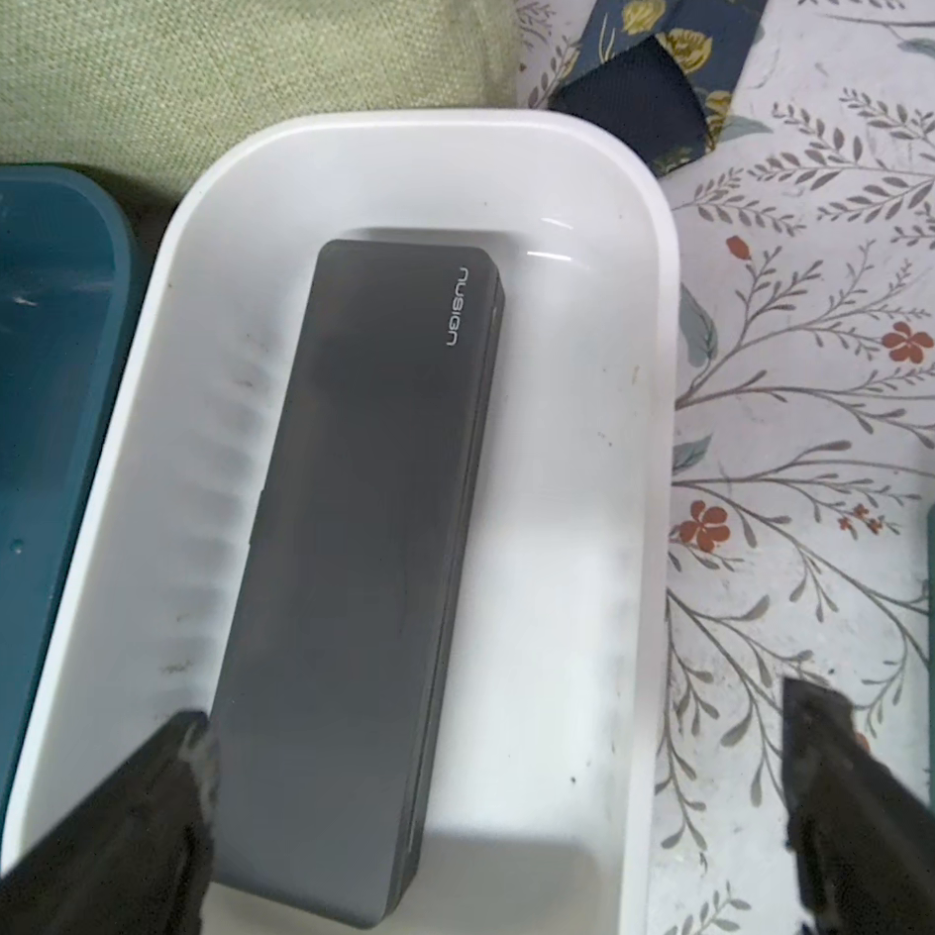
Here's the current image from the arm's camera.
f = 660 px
gripper aperture needed for the black case at pixel (331, 682)? Answer: 7.1 centimetres
How much is the distance from the black case at pixel (331, 682) to the white tub at pixel (522, 901)? Answer: 8.4 centimetres
